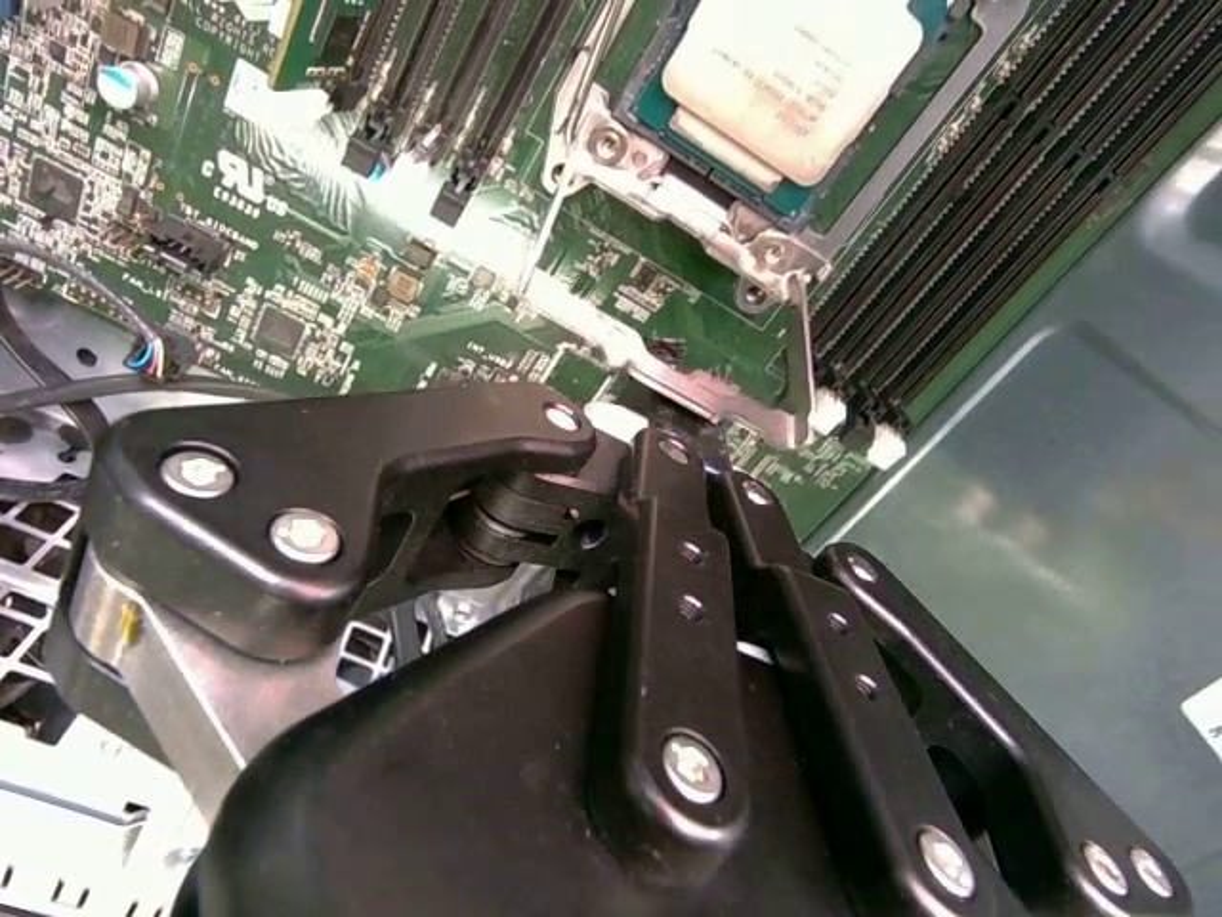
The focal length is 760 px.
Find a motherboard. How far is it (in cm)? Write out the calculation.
Pixel: (770, 218)
Opposite edges: (83, 267), (1068, 267)
Apparent size = 1068 − 83 = 985 px
Actual size ≈ 24.6 cm
Depth = focal length × actual size ÷ apparent size = 760 × 24.6 ÷ 985 = 19.0 cm
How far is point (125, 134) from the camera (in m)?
0.17
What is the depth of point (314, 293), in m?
0.19
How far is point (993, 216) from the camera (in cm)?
17.8
